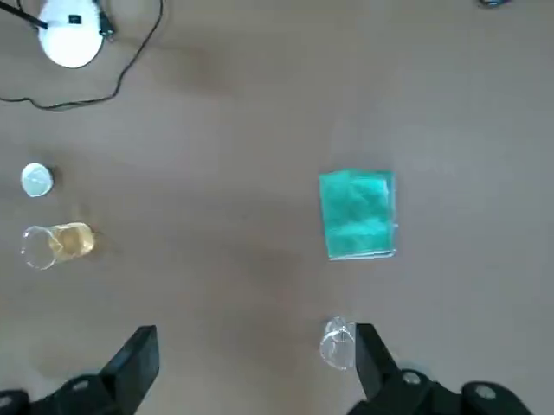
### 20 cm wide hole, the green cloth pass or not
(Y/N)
Y

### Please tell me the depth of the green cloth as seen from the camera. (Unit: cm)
54.4

